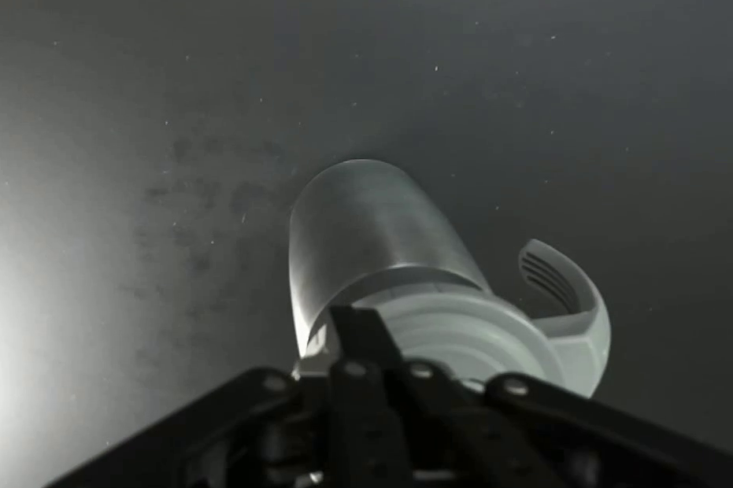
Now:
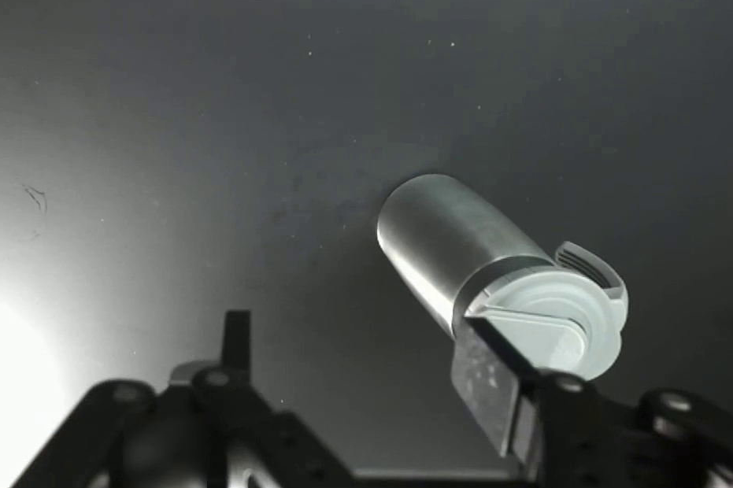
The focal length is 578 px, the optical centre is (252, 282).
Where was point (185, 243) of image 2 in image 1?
[35, 218]
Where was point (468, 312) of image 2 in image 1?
[305, 350]
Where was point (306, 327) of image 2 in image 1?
[192, 349]
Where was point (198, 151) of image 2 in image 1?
[52, 94]
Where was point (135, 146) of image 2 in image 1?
out of view
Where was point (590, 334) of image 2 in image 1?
hidden
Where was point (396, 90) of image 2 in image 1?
[321, 34]
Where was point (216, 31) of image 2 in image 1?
out of view
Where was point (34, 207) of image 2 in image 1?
out of view
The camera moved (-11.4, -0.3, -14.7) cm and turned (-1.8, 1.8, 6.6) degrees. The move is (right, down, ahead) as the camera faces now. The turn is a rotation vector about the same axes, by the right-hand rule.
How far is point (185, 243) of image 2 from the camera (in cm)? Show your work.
Same point in image 1: (35, 218)
Lens distortion: small
Without the rotation = (35, 218) rotated by (1.8, -1.8, -6.6) degrees = (6, 226)
Shift in x = 6 - 185 = -179 px
Pixels from centre = 6 - 252 = -246 px
Depth = (focal length · move right - pixels from centre · move ahead) / shift = (578 · (-11.4) - (-246) · (-14.7)) / (-179) = (-6589.2 - 3616.2) / (-179) = -10205.4 / (-179) = 57.0 cm
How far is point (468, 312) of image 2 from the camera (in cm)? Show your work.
Same point in image 1: (305, 350)
Lens distortion: small
Without the rotation = (305, 350) rotated by (1.8, -1.8, -6.6) degrees = (293, 326)
Shift in x = 293 - 468 = -175 px
Pixels from centre = 293 - 252 = 41 px
Depth = (focal length · move right - pixels from centre · move ahead) / shift = (578 · (-11.4) - 41 · (-14.7)) / (-175) = (-6589.2 - (-602.7)) / (-175) = -5986.5 / (-175) = 34.2 cm
